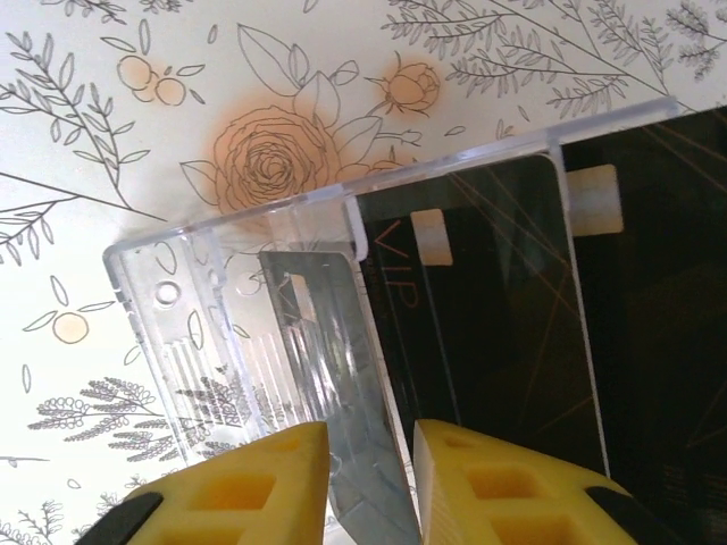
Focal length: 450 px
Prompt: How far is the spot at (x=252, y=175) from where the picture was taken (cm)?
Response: It's roughly 14.1 centimetres from the lens.

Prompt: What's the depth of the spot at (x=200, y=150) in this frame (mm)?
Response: Around 136 millimetres.

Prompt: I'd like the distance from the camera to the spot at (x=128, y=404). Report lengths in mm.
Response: About 137 millimetres.

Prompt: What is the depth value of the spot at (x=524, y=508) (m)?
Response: Its depth is about 0.059 metres.

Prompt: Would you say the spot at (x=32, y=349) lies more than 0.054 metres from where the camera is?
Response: yes

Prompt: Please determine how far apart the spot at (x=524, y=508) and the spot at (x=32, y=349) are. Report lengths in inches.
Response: Roughly 5.4 inches.

